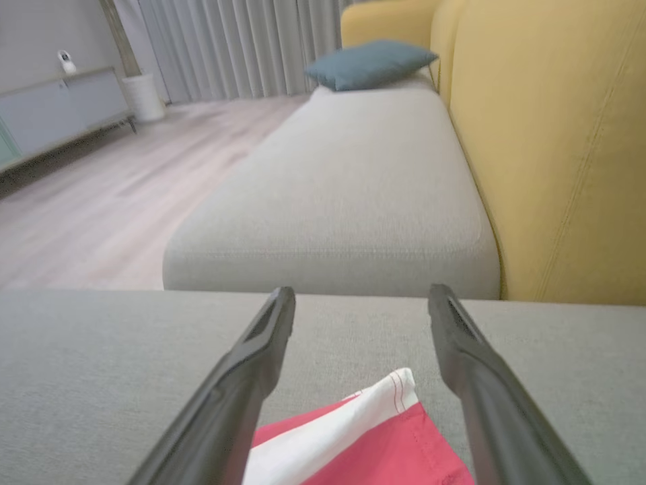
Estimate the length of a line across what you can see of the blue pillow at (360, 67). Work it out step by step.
Actual size ≈ 49.2 cm
Opposite edges: (316, 79), (427, 50)
Apparent size = √((427 - 316)² + (79 - 50)²) = 115 px
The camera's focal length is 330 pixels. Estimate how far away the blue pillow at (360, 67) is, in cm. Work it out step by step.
Distance from the camera = focal length · actual size / apparent size = 330 · 49.2 / 115 = 141.2 cm
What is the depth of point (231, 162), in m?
1.86
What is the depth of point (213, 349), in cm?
30.1
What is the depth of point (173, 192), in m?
1.59
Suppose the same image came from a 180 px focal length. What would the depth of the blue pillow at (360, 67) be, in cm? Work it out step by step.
Distance from the camera = focal length · actual size / apparent size = 180 · 49.2 / 115 = 77.0 cm
